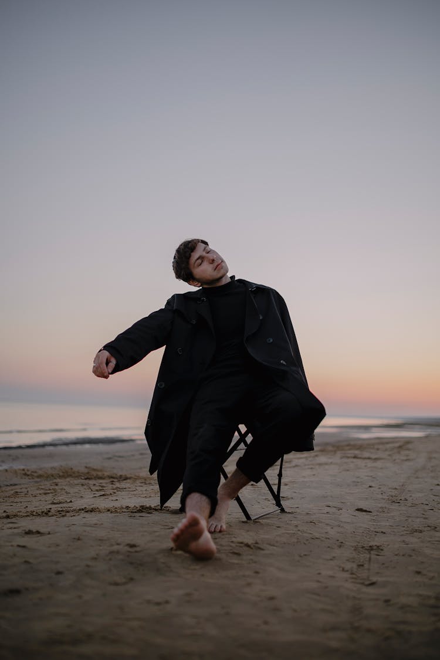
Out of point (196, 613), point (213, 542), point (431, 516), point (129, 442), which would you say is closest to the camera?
point (196, 613)

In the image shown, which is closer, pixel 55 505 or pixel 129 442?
pixel 55 505

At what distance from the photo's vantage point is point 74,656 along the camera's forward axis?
4.60ft

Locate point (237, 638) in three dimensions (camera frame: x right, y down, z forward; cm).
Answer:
(6, 103, 153)

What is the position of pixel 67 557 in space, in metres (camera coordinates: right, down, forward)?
(-0.74, 1.10, 2.23)

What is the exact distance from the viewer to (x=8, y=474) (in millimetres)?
7055

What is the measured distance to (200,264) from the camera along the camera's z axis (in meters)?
3.62

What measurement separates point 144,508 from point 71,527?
0.91m

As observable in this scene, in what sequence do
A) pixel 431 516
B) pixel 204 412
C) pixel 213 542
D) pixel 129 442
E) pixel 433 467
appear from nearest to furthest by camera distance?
pixel 213 542 < pixel 204 412 < pixel 431 516 < pixel 433 467 < pixel 129 442

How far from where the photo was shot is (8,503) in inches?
166

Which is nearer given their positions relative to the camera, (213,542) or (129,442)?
(213,542)

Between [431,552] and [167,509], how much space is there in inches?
75.4

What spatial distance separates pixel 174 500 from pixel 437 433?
21.9 meters

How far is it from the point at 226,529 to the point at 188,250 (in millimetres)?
2075

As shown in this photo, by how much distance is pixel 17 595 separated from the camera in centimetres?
182

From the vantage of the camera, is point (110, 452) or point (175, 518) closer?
point (175, 518)

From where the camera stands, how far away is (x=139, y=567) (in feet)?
7.04

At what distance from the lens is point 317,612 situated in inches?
69.1

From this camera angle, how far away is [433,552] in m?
2.65

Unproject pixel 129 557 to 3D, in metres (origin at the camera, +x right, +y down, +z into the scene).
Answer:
(-0.44, 1.12, 2.27)

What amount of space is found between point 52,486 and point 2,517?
96.1 inches

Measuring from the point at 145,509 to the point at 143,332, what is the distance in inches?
55.8

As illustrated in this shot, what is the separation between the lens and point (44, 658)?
4.58 ft
